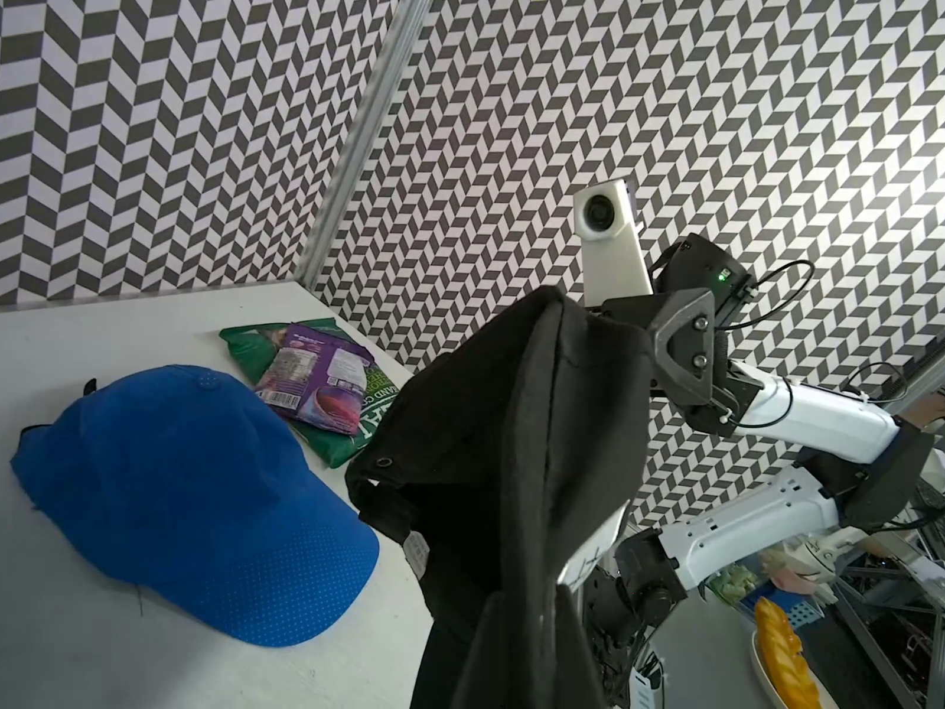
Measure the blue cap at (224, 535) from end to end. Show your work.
True size: about 26.6 cm
Edges: (94, 392), (315, 634)
Apparent size = sqrt((315 - 94)^2 + (634 - 392)^2) = 328 px
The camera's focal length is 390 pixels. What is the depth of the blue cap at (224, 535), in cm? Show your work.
Distance = focal length * true size / apparent size = 390 * 26.6 / 328 = 31.6 cm
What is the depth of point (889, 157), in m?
0.572
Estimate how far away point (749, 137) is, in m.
0.603
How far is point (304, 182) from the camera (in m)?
0.679
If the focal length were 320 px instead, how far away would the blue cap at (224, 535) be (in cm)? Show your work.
Distance = focal length * true size / apparent size = 320 * 26.6 / 328 = 26.0 cm
